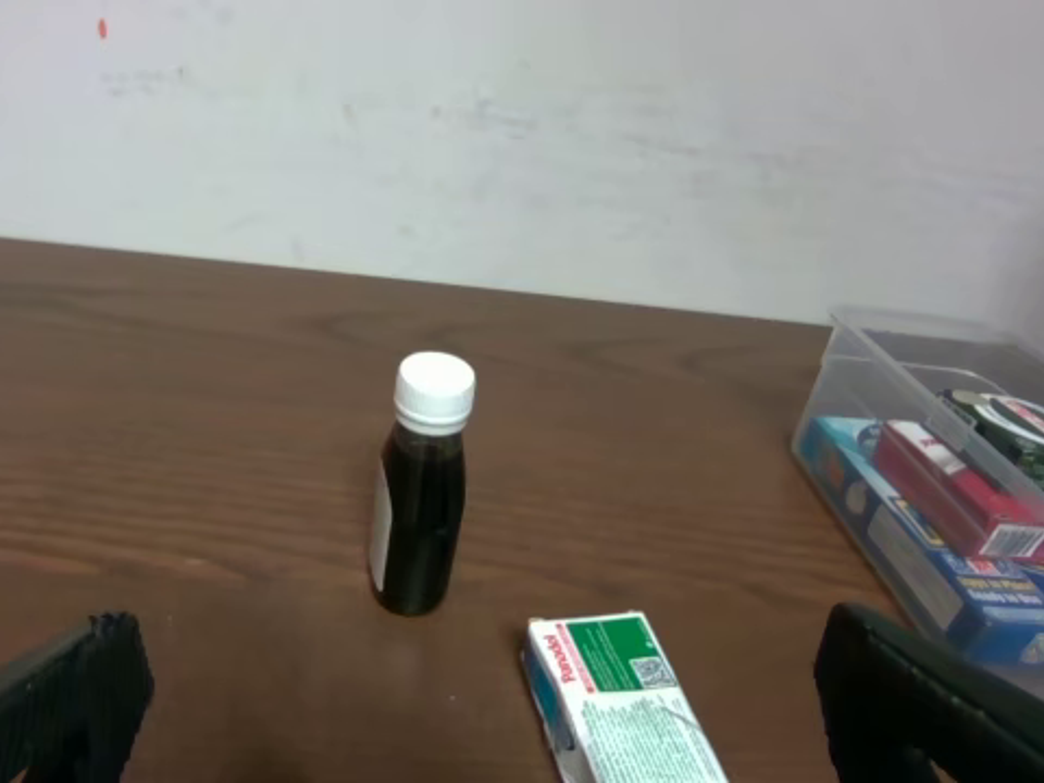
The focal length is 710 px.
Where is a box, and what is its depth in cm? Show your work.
Pixel: (623, 729)
Edges: (544, 730), (678, 683)
Span in the image = sqrt((678 - 544)**2 + (730 - 683)**2) = 142 px
Actual span ~ 5.2 cm
Depth = focal length * actual span / span in the image = 710 * 5.2 / 142 = 26.0 cm
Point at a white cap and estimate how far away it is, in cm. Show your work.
Pixel: (433, 392)
Edges: (429, 434), (439, 352)
Span in the image = sqrt((439 - 429)**2 + (434 - 352)**2) = 83 px
Actual span ~ 3.2 cm
Depth = focal length * actual span / span in the image = 710 * 3.2 / 83 = 27.4 cm
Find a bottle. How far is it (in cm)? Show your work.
Pixel: (420, 488)
Edges: (377, 479), (463, 488)
Span in the image = sqrt((463 - 377)**2 + (488 - 479)**2) = 86 px
Actual span ~ 3.5 cm
Depth = focal length * actual span / span in the image = 710 * 3.5 / 86 = 28.9 cm
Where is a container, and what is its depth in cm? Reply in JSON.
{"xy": [868, 377], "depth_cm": 39.9}
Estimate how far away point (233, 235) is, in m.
0.592
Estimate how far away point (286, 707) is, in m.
0.265
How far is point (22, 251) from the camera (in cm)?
56.7
